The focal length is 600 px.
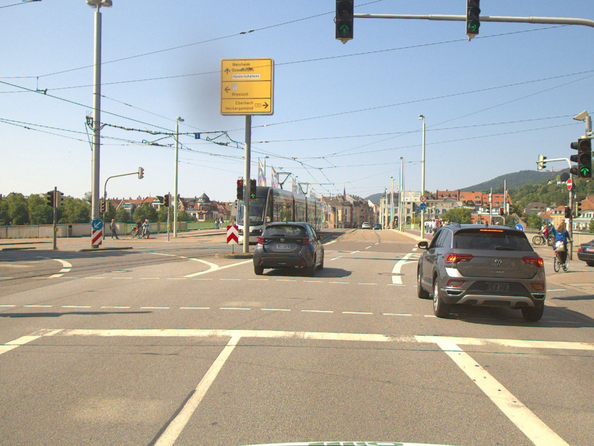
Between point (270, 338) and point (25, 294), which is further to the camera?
point (25, 294)

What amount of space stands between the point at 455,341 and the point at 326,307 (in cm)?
341

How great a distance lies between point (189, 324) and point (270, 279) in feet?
22.5

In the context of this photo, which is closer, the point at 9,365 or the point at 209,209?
the point at 9,365

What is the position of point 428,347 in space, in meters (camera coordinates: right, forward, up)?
(1.65, 7.49, -1.49)

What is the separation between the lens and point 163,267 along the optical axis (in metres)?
19.9

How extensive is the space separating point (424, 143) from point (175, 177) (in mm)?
23308

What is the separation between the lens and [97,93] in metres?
32.6

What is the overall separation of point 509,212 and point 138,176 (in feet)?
95.6

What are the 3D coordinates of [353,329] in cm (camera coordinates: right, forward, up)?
(82, 858, -146)

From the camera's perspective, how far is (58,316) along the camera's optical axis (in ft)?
32.3

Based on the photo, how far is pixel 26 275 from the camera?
17.1 meters

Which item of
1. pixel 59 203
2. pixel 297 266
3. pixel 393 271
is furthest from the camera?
pixel 59 203

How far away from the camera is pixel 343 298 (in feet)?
39.6

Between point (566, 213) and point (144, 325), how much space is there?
28353mm

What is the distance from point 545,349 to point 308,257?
917 centimetres

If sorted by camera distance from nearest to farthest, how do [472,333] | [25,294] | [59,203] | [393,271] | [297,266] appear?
[472,333] < [25,294] < [297,266] < [393,271] < [59,203]

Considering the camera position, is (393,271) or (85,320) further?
(393,271)

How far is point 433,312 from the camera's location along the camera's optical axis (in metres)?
10.5

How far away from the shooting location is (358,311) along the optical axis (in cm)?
1038

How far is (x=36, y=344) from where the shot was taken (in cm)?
772

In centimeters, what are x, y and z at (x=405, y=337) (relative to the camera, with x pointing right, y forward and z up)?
(149, 817, -149)

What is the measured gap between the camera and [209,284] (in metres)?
14.5
